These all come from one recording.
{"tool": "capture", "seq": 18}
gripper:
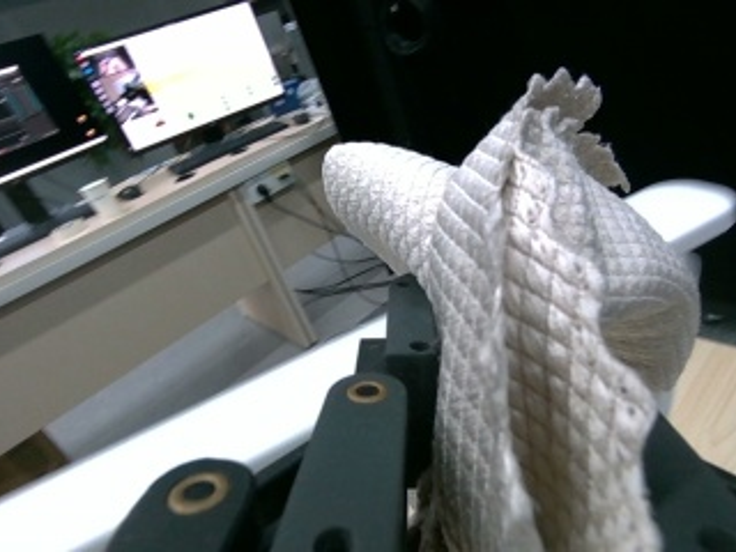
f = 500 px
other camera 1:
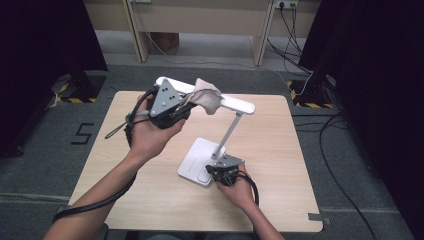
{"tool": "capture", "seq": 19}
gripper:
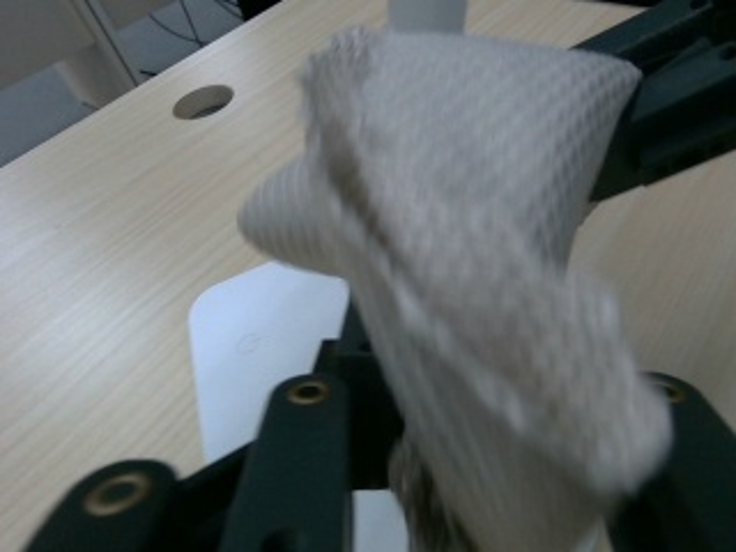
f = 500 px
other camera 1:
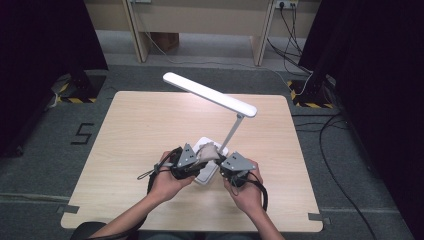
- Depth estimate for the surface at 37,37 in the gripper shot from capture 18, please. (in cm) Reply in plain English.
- The distance from the camera to the surface at 37,37 in the gripper shot from capture 18 is 161.8 cm.
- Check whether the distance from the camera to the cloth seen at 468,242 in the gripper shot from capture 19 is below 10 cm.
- Yes
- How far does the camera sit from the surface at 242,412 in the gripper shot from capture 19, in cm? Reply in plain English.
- Relative to the camera, the surface at 242,412 in the gripper shot from capture 19 sits at a depth of 20.3 cm.
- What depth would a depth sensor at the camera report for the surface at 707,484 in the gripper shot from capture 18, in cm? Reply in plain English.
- The depth of the surface at 707,484 in the gripper shot from capture 18 is 5.5 cm.
